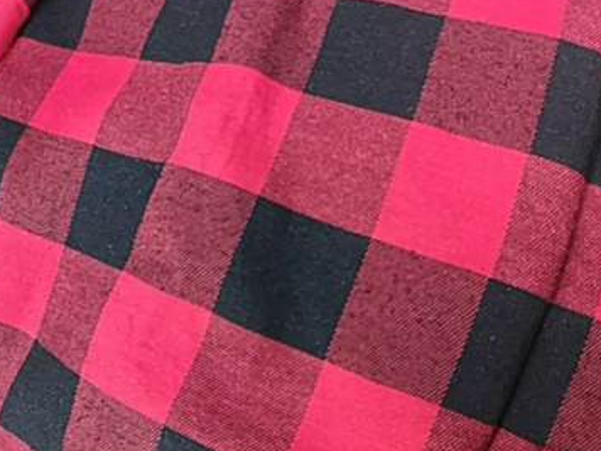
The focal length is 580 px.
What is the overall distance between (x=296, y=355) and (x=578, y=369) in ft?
0.281

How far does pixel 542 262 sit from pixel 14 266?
0.200 meters

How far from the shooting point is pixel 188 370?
0.598ft

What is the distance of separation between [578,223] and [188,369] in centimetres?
13.1

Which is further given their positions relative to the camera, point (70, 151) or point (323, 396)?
point (70, 151)

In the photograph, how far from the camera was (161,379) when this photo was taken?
0.183m

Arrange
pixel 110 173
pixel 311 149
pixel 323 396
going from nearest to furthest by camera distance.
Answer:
pixel 323 396
pixel 311 149
pixel 110 173

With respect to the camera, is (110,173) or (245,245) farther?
(110,173)

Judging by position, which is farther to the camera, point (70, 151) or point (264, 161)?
point (70, 151)

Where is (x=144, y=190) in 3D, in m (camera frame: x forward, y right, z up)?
(0.204, -0.056, 0.013)

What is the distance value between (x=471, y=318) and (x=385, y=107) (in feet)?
0.240

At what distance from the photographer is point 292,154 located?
0.192m

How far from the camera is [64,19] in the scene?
0.241 metres

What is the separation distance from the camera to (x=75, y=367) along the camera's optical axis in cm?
19.8

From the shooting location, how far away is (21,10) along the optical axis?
0.788 feet

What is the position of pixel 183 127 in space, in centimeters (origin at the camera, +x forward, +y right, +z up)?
(20.3, -4.2, 3.5)

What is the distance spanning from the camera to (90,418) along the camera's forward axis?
7.47 inches

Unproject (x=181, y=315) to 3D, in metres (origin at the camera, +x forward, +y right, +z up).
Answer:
(0.188, -0.040, -0.030)

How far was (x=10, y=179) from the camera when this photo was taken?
0.226 m

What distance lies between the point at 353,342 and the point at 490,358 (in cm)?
4.2

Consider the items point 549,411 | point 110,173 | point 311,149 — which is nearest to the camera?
point 549,411

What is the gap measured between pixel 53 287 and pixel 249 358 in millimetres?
89

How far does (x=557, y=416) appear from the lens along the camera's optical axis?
14.7 centimetres
